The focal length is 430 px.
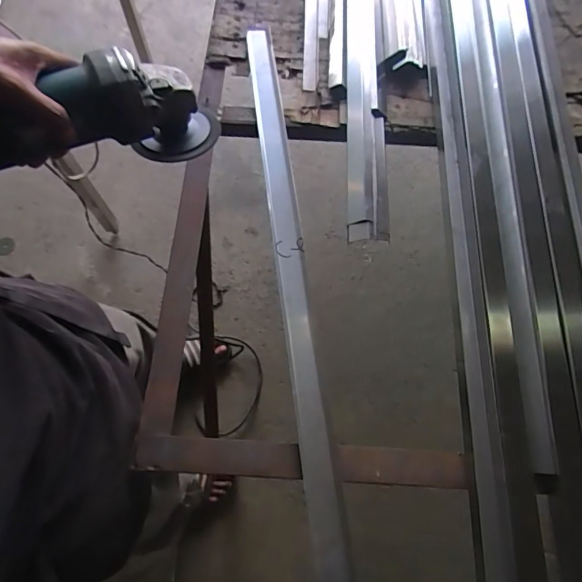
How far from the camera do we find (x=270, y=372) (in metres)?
1.29

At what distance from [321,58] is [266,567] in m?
1.17

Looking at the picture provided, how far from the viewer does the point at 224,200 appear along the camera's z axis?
1557 millimetres

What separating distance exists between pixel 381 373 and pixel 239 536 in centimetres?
57.6

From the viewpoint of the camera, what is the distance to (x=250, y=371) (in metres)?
1.29

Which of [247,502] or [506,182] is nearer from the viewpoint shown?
[506,182]

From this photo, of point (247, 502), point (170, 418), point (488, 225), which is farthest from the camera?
point (247, 502)

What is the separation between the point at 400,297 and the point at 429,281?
0.354 feet

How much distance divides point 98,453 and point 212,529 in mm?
806

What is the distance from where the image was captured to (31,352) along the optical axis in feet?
1.26

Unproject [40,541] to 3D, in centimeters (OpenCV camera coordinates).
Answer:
(-19.4, 19.3, 35.0)

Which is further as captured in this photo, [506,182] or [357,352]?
[357,352]

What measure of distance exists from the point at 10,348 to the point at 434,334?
1.17 meters

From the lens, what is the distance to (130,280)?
141.5 centimetres

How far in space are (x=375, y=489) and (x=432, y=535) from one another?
17.0 cm

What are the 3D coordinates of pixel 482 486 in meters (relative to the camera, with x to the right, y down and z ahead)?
(0.243, 0.246, 0.553)

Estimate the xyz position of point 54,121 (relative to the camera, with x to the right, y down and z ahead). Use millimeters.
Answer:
(-198, -143, 359)

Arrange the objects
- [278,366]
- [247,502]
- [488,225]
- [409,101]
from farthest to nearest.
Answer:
1. [278,366]
2. [247,502]
3. [409,101]
4. [488,225]

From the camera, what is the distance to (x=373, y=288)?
1414 mm

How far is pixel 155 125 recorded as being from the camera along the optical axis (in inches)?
16.36

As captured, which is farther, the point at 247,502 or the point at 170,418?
the point at 247,502

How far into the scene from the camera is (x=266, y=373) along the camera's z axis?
4.213 feet

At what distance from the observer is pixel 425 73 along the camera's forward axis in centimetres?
68.1
